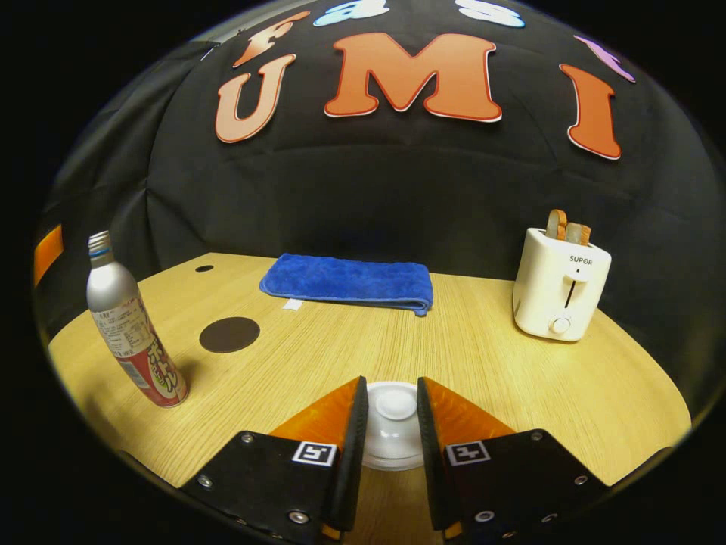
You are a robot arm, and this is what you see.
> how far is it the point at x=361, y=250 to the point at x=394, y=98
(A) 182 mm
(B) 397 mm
(B)
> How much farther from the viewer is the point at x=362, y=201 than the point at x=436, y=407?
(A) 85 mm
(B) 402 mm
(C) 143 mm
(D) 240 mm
(B)
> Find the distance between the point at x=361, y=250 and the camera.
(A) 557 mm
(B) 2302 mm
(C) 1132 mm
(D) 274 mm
(A)
